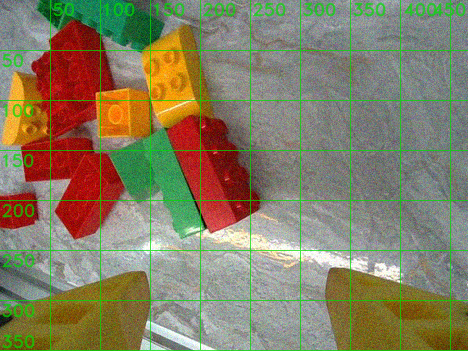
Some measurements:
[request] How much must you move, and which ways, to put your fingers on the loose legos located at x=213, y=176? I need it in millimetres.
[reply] Left: 12 mm, up: 6 mm, forward: 69 mm
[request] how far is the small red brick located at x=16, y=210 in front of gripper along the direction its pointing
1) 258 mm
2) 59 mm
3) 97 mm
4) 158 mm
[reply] 4) 158 mm
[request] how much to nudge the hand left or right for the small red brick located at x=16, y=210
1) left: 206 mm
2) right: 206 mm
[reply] 1) left: 206 mm
